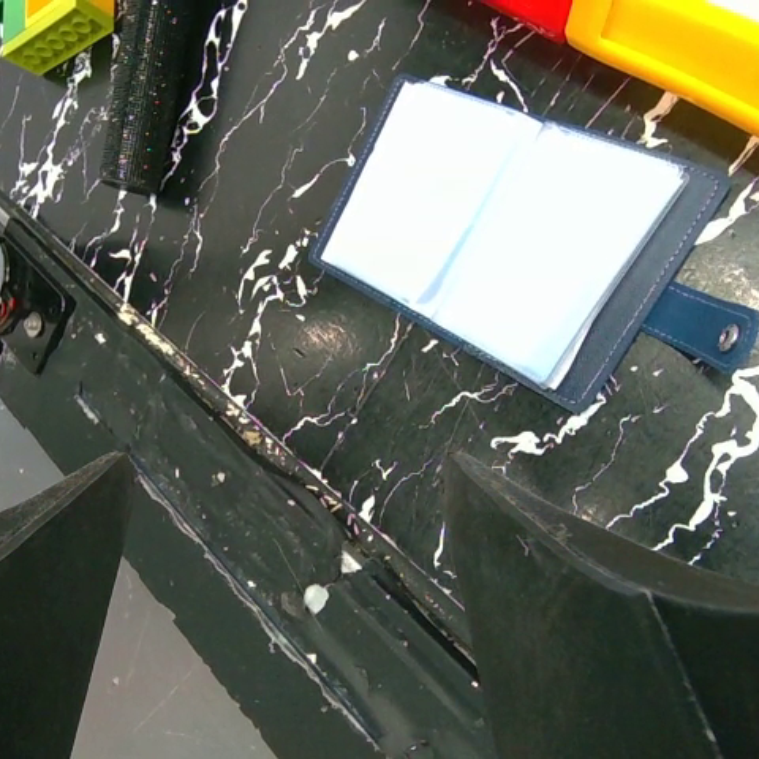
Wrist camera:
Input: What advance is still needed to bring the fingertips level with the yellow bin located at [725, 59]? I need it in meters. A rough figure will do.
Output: 0.13 meters
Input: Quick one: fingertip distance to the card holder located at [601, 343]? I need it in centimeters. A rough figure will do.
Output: 16 centimeters
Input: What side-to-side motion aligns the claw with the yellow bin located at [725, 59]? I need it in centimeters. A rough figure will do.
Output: 14 centimeters to the right
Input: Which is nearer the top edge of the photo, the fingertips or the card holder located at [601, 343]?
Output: the card holder located at [601, 343]
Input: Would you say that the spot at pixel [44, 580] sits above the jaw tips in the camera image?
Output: no
